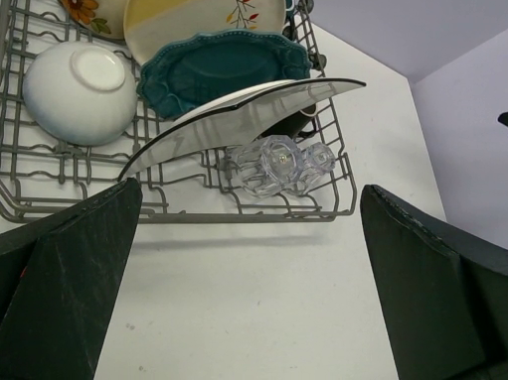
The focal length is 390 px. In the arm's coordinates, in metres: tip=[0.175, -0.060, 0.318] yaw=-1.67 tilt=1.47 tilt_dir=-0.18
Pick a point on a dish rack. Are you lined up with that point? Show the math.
Dish rack: pixel (33, 174)
Spot straight below the gripper: (50, 300)
Error right in the image ≈ -0.051 m
Error up in the image ≈ 0.115 m
Image right, in the arm's axes = (cos(yaw), sin(yaw)) = (cos(-1.67), sin(-1.67)) = (-0.099, -0.995)
Image up, in the arm's axes = (-sin(yaw), cos(yaw)) = (0.995, -0.099)
Move = error right × image right + error up × image up = -0.051 × (-0.099, -0.995) + 0.115 × (0.995, -0.099) = (0.119, 0.039) m
Goal = tip + move = (0.175, -0.060) + (0.119, 0.039) = (0.294, -0.021) m
Length of the move = √(0.119² + 0.039²) = 0.125 m
Lined up (within 0.02 m)? 0.125 ≥ 0.02, so no
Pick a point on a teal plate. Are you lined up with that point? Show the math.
Teal plate: pixel (208, 66)
Spot straight below the gripper: (50, 300)
Error right in the image ≈ 0.073 m
Error up in the image ≈ 0.250 m
Image right, in the arm's axes = (cos(yaw), sin(yaw)) = (cos(-1.67), sin(-1.67)) = (-0.099, -0.995)
Image up, in the arm's axes = (-sin(yaw), cos(yaw)) = (0.995, -0.099)
Move = error right × image right + error up × image up = 0.073 × (-0.099, -0.995) + 0.250 × (0.995, -0.099) = (0.242, -0.097) m
Goal = tip + move = (0.175, -0.060) + (0.242, -0.097) = (0.417, -0.157) m
Length of the move = √(0.242² + (-0.097)²) = 0.261 m
Lined up (within 0.02 m)? 0.261 ≥ 0.02, so no
